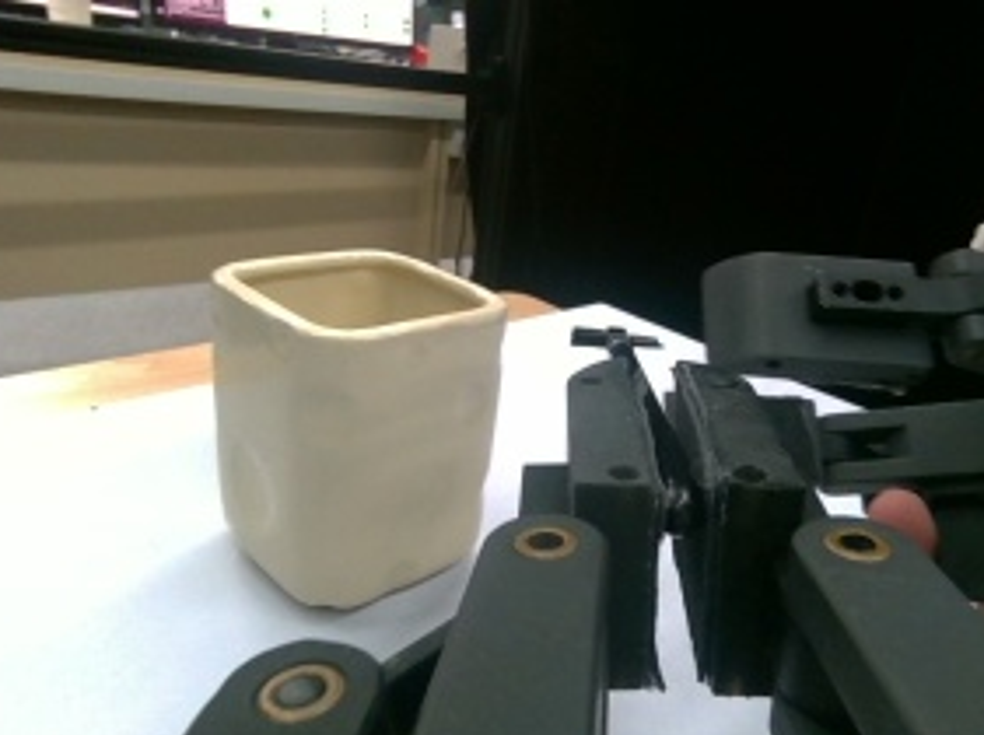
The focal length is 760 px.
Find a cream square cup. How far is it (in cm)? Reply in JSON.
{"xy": [358, 337], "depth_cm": 22.0}
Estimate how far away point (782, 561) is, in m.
0.081
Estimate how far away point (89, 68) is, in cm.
128.1
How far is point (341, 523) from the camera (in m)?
0.245
